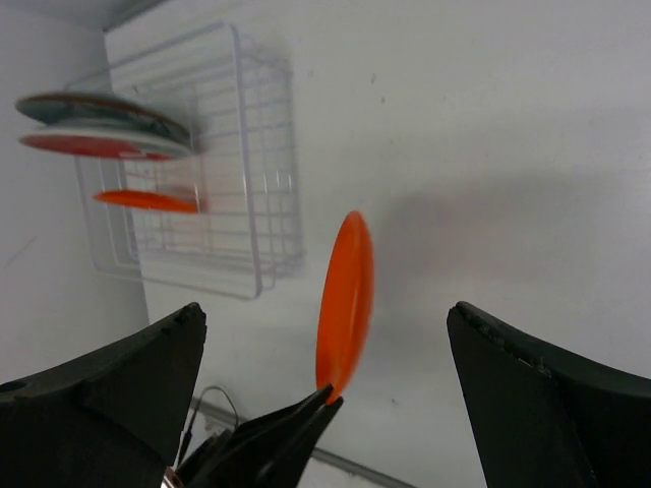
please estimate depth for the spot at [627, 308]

Roughly 13.8 inches.

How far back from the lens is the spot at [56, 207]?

Close to 30.3 inches.

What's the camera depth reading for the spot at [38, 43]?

Roughly 28.9 inches from the viewpoint.

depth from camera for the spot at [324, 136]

I'd estimate 19.6 inches.

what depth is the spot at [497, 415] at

Roughly 4.1 inches.

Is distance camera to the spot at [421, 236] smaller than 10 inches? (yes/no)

No

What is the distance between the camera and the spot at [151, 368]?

It's about 4.0 inches away.

